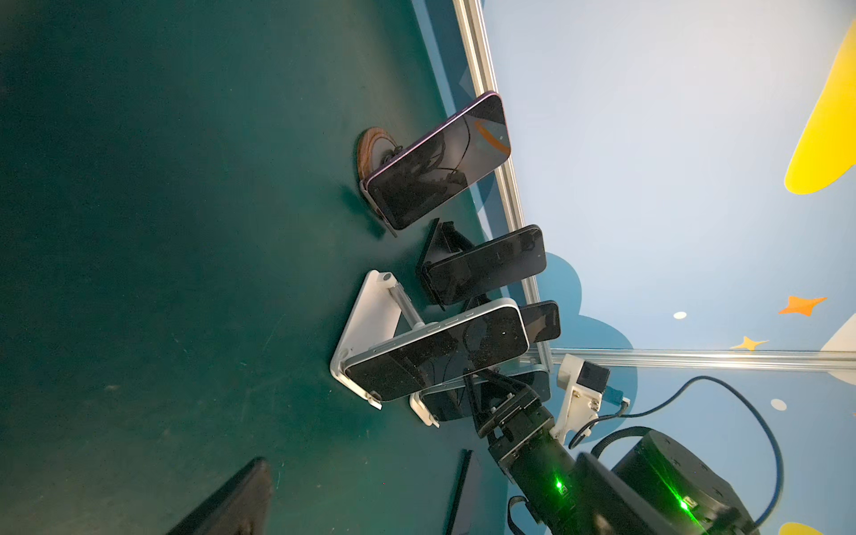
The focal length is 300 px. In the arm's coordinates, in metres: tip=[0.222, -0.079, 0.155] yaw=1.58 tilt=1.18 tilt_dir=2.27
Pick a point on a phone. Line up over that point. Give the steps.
Phone: at (440, 404)
Going straight down, the gripper lands at: (189, 406)
Offset right in the image: about 0.254 m
Offset up in the image: about -0.042 m
Image right, in the arm's axes = (cos(yaw), sin(yaw)) = (cos(1.58), sin(1.58)) = (-0.009, 1.000)
Image up, in the arm's axes = (-sin(yaw), cos(yaw)) = (-1.000, -0.009)
Move = offset right * image right + offset up * image up = 0.254 * (-0.009, 1.000) + (-0.042) * (-1.000, -0.009) = (0.040, 0.254) m
Goal = tip + move = (0.222, -0.079) + (0.040, 0.254) = (0.262, 0.175) m
Distance to move = sqrt(0.040^2 + 0.254^2) = 0.257 m
Lined up already (within 0.02 m)? 0.257 >= 0.02, so no
